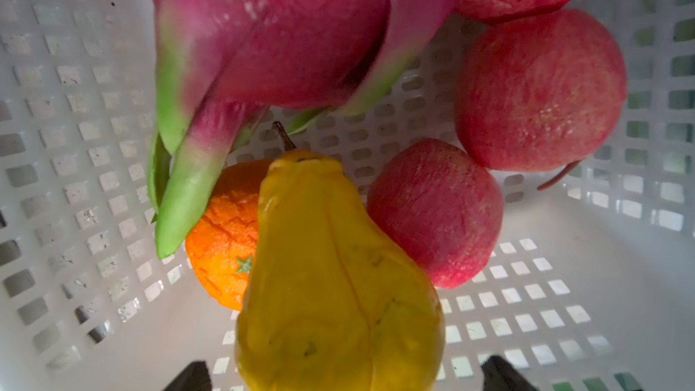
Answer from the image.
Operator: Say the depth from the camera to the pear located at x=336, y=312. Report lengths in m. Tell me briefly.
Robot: It's roughly 0.089 meters from the lens.
